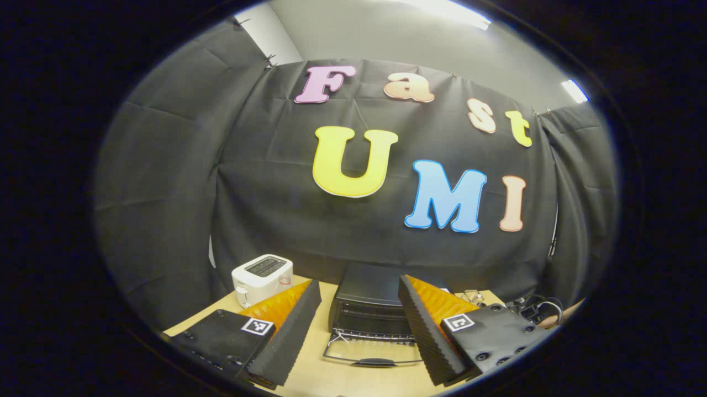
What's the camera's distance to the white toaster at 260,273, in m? approximately 0.457 metres
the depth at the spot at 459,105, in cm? approximately 64.3 centimetres
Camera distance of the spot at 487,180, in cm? approximately 64.7 centimetres
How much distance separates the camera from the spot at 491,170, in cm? approximately 64.1 centimetres
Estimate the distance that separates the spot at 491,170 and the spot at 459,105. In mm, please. approximately 401 millimetres
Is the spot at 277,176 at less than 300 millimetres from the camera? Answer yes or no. no
